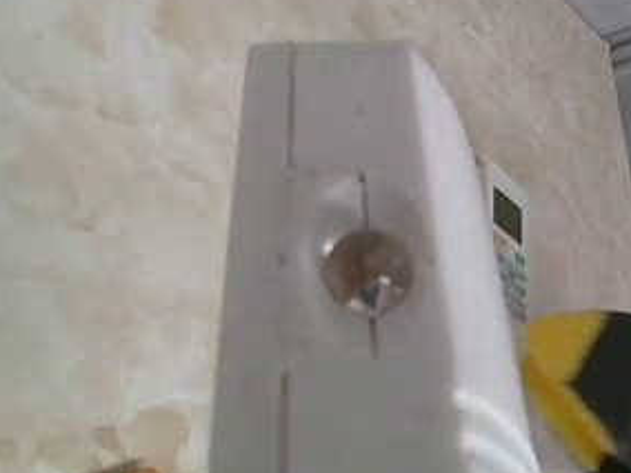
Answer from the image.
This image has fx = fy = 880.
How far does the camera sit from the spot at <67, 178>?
30.1 centimetres.
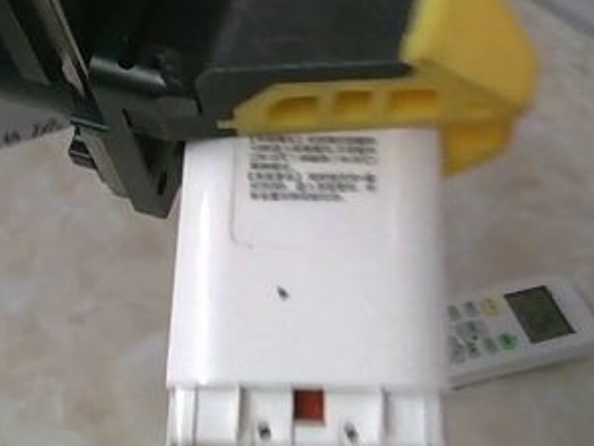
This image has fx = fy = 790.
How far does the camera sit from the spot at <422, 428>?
14.2 centimetres.
